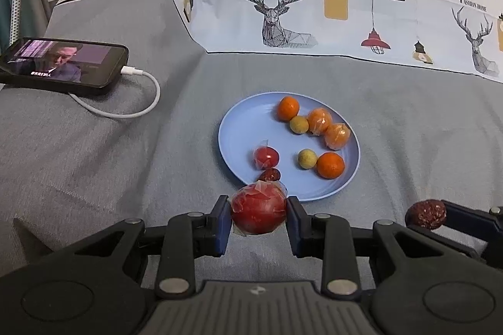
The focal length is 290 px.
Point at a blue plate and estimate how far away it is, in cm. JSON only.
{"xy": [251, 124], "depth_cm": 42.3}
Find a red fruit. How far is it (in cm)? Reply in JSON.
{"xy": [258, 207], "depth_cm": 13.7}
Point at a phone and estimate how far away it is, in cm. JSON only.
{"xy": [67, 66], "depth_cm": 23.4}
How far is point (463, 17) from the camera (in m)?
0.629
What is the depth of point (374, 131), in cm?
44.7
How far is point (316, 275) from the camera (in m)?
0.285
